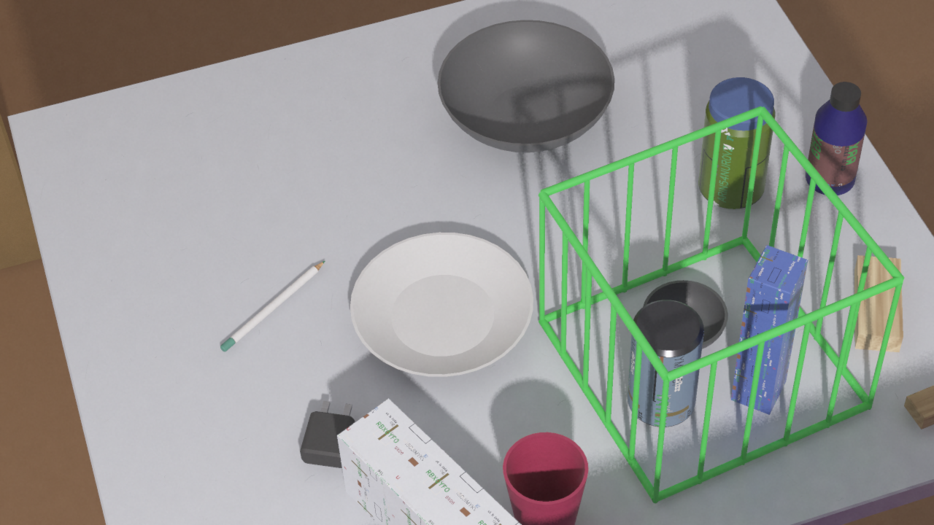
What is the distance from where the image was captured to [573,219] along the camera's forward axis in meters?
1.89

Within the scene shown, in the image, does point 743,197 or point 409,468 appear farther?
point 743,197

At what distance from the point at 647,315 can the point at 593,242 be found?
0.23m

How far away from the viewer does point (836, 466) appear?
5.535 feet

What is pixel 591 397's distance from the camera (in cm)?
173.5

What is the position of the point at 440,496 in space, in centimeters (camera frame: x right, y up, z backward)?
(-2.3, -20.5, -156.7)

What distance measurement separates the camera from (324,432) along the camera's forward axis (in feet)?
5.58

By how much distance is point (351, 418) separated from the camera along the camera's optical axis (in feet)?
5.62

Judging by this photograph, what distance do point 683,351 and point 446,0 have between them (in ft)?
5.99

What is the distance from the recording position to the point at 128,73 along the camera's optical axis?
10.664ft

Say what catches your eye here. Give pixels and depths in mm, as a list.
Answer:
- jar (736,142): 1807 mm
- plug (325,436): 1698 mm

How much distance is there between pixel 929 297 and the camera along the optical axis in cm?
181.0

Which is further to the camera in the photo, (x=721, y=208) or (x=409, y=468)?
(x=721, y=208)

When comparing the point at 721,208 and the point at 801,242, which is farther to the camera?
the point at 721,208

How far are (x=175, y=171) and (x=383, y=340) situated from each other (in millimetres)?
340

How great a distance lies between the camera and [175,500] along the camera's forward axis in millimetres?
1687

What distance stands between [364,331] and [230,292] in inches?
6.32

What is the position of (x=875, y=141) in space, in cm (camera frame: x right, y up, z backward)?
(70.5, 20.9, -308.5)
